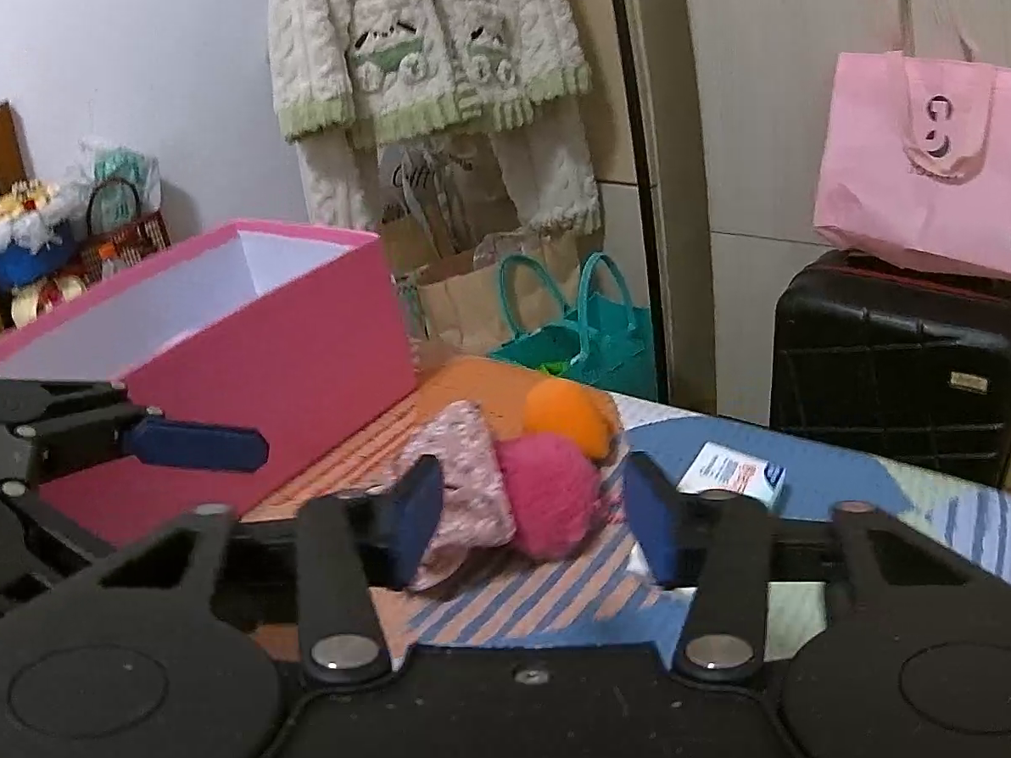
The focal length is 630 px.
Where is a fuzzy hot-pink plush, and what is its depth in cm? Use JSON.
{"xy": [551, 483], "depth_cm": 25.5}
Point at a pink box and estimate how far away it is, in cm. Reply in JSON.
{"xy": [269, 326], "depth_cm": 31.4}
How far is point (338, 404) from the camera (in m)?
0.362
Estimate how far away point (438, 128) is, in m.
0.960
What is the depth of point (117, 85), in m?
1.133
